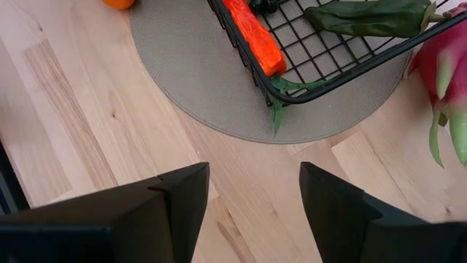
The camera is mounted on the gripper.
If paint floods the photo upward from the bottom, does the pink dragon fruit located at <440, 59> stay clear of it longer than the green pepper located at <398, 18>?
no

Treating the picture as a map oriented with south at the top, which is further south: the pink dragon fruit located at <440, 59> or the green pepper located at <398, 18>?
the green pepper

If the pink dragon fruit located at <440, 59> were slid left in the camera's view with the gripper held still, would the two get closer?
yes

